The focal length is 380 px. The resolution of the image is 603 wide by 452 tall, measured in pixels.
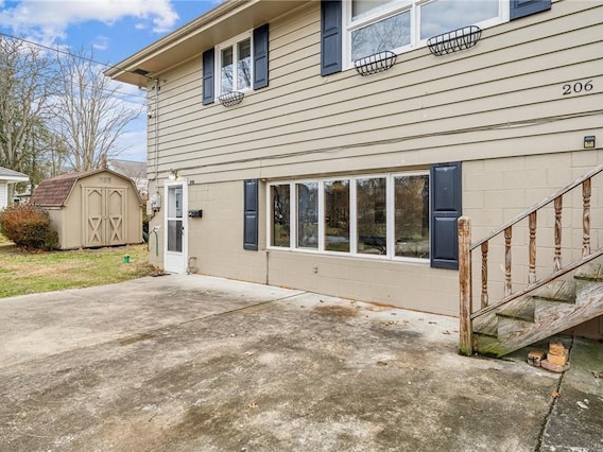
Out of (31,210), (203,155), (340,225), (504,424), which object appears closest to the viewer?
(504,424)

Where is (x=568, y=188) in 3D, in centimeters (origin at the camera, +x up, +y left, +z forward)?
(28, -196, 275)

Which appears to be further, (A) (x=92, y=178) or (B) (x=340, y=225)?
(A) (x=92, y=178)

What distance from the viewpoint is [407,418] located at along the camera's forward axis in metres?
2.19

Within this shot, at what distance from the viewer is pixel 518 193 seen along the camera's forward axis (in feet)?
12.8

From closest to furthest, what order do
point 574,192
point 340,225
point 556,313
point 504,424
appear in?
point 504,424 → point 556,313 → point 574,192 → point 340,225

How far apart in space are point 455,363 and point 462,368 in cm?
10

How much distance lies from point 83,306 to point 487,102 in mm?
5551

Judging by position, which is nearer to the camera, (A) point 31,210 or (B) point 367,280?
(B) point 367,280

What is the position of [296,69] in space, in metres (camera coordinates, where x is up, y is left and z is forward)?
(2.41, 0.07, 5.79)

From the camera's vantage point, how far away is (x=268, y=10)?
227 inches

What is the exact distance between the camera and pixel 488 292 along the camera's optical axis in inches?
161

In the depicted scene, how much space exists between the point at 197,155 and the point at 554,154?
19.5 feet

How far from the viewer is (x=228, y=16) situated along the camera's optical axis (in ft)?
19.6

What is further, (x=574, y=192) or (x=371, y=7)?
(x=371, y=7)

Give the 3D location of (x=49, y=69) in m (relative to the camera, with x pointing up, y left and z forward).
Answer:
(7.99, 12.86, 19.29)

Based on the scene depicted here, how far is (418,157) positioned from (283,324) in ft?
8.33

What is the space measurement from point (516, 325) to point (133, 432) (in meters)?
2.77

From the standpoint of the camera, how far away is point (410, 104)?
4.62m

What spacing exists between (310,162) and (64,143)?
19.9 m

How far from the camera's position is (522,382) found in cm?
264

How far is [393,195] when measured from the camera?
16.2 feet

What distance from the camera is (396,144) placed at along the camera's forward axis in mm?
4755
